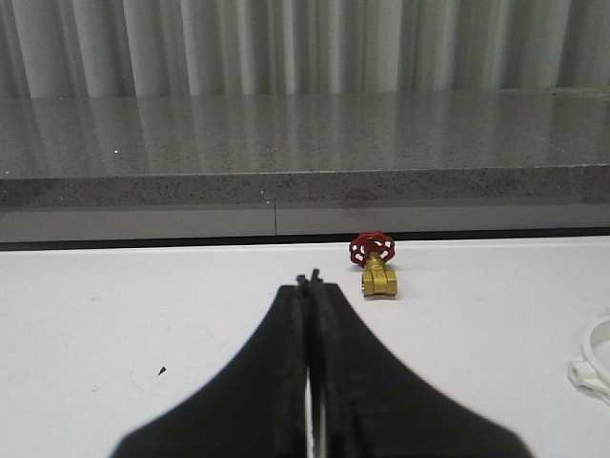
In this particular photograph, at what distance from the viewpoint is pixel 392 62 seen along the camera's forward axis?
3.592 feet

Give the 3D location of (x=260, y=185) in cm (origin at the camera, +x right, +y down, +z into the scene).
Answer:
(-5.5, -2.7, 57.1)

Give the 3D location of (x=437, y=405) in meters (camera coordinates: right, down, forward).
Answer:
(0.019, 0.029, 0.068)

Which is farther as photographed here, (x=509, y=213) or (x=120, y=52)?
(x=120, y=52)

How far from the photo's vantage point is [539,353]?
399 mm

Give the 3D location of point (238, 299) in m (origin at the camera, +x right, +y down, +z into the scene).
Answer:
(-0.070, 0.095, 0.489)

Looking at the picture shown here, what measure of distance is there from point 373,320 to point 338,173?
0.190 metres

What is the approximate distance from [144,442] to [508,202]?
1.955 feet

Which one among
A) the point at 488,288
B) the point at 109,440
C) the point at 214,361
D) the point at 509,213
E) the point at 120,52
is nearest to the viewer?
the point at 109,440

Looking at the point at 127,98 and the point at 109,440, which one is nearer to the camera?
the point at 109,440

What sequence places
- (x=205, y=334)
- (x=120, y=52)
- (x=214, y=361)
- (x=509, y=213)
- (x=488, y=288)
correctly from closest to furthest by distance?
1. (x=214, y=361)
2. (x=205, y=334)
3. (x=488, y=288)
4. (x=509, y=213)
5. (x=120, y=52)

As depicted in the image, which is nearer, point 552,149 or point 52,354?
point 52,354

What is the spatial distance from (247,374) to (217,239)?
0.549m

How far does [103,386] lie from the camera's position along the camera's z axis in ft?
1.239

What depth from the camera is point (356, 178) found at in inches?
22.32

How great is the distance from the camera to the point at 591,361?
36.2cm

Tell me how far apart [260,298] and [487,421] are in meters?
0.436

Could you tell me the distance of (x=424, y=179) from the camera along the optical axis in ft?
1.860

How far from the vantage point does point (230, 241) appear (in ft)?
2.022

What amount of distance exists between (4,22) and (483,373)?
47.36 inches

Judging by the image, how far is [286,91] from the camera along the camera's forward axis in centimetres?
114.2

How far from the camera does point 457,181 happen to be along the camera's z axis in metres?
0.567

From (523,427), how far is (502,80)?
3.170 feet
